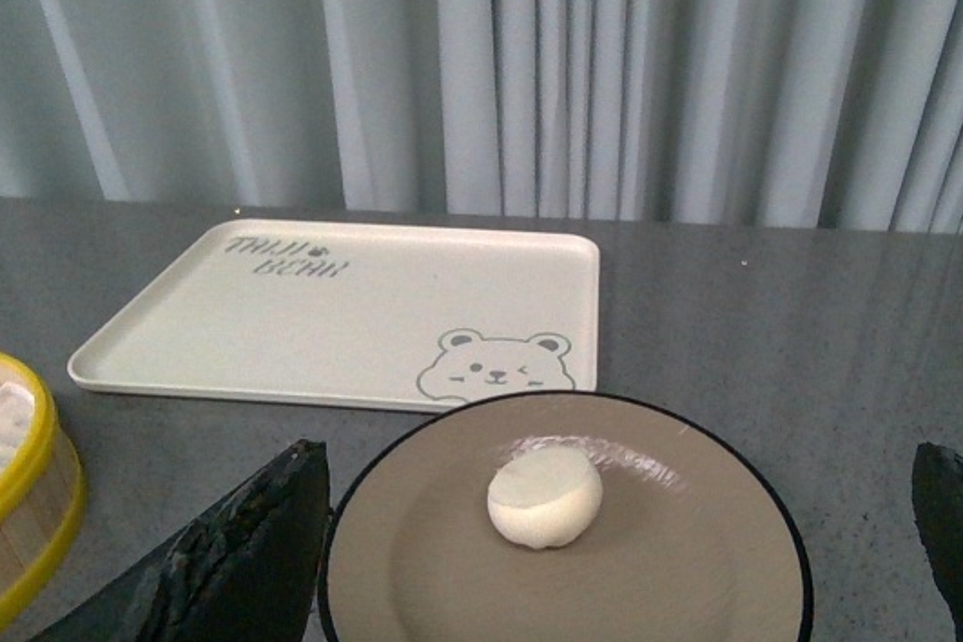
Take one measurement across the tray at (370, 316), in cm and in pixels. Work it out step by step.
True size ≈ 37.5 cm
Edge pixels: (129, 303), (596, 328)
Size in pixels = sqrt((596 - 129)^2 + (328 - 303)^2) = 468 px
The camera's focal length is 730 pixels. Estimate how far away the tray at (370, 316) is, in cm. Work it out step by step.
Distance = focal length * true size / size in pixels = 730 * 37.5 / 468 = 58.5 cm
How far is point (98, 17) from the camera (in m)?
0.677
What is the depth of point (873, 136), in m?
0.708
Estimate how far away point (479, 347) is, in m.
0.546
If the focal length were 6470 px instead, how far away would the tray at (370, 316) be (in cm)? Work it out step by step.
Distance = focal length * true size / size in pixels = 6470 * 37.5 / 468 = 518.4 cm
